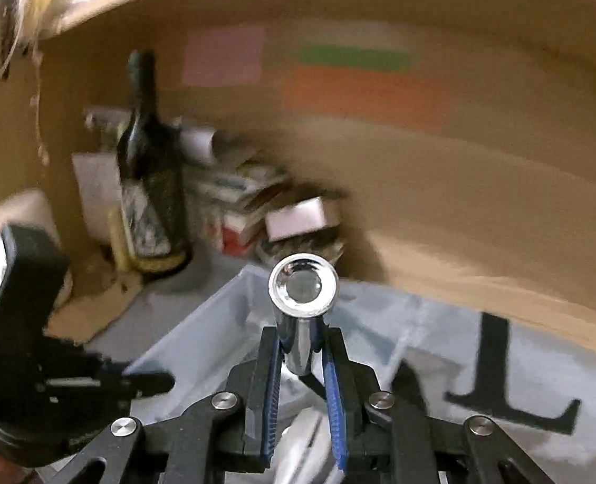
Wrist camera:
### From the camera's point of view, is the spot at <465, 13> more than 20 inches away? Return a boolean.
false

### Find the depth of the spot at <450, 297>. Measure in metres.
0.410 metres

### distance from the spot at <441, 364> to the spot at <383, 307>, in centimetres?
10.2 centimetres

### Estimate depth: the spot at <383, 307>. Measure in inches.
14.7 inches

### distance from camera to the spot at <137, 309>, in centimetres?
34.1 centimetres

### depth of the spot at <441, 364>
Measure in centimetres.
29.7 centimetres

